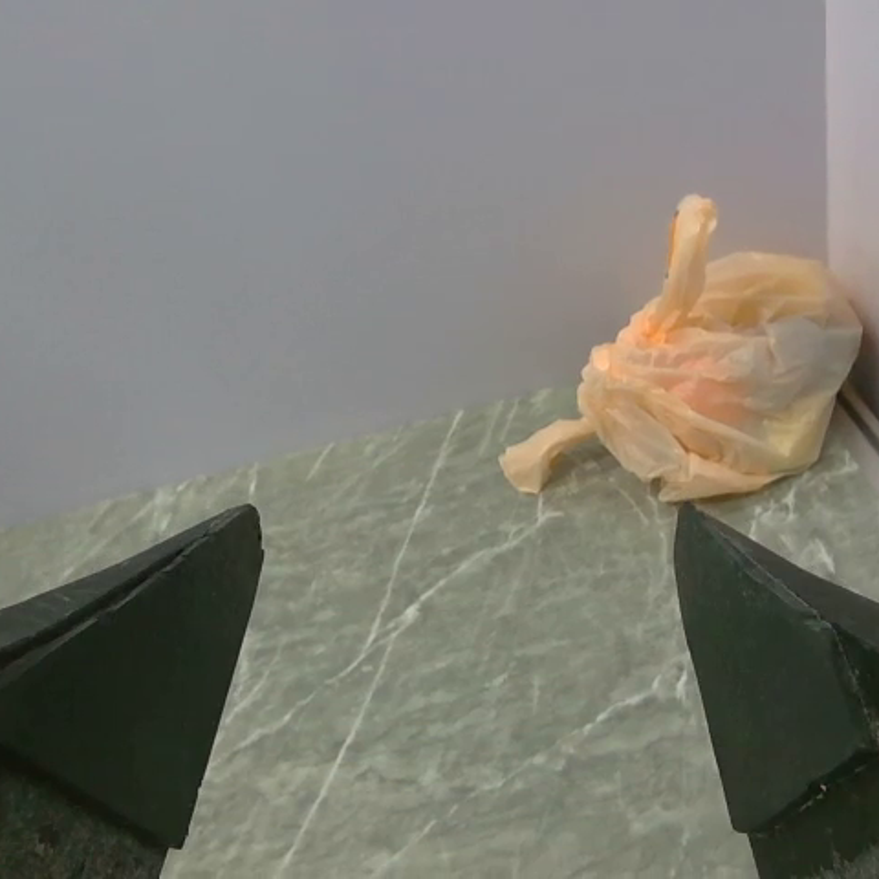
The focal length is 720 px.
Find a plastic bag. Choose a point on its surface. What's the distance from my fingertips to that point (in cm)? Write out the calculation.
Where the fingertips would meet: at (462, 525), depth ≈ 14.9 cm
Plastic bag: at (707, 398), depth ≈ 55.9 cm
Forward = object depth − fingertip depth = 55.9 − 14.9 = 41.0 cm
Right of the fingertips ≈ 17.6 cm
Down from the fingertips ≈ -4.8 cm
Total distance = √(forward² + right² + down²) = √(41.0² + 17.6² + (-4.8)²) = 44.9 cm
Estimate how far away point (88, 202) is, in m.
0.651
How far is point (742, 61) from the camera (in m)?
0.597
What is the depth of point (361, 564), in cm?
62.8
